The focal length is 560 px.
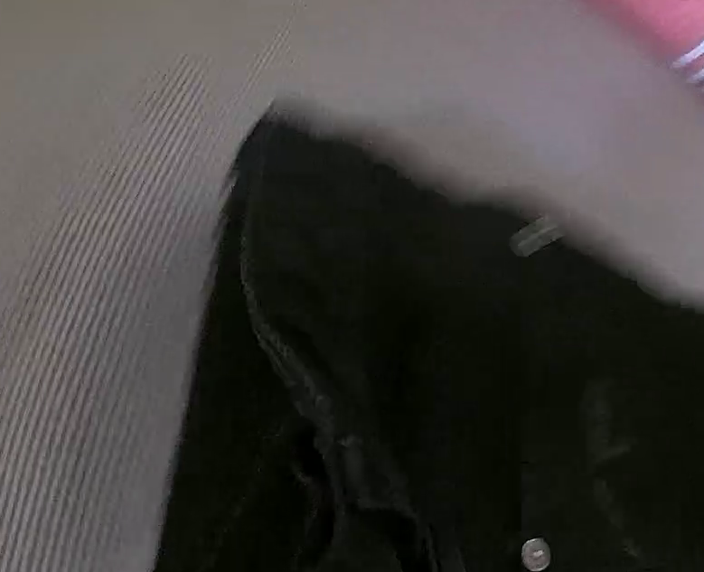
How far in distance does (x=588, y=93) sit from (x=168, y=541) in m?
0.37

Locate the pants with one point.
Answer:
(467, 412)

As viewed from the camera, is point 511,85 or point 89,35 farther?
point 511,85

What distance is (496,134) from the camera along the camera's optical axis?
0.29 meters

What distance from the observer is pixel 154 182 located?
20.3cm

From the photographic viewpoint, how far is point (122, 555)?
14.5 centimetres

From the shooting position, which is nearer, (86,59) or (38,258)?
(38,258)

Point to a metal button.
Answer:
[535,555]

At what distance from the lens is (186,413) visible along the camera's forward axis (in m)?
0.17

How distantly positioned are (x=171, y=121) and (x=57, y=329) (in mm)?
98

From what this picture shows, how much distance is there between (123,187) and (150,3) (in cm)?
11.8

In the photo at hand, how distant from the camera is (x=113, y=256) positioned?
185mm

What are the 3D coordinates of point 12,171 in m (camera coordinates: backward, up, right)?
(-0.184, 0.050, -0.130)

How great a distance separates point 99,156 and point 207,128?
0.151ft

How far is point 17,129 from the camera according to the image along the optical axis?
0.19 meters

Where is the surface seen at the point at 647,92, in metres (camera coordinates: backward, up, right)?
(-0.399, 0.172, 0.238)

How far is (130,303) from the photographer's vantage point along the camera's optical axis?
0.592ft

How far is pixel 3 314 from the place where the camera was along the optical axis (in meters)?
0.16

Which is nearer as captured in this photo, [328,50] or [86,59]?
[86,59]
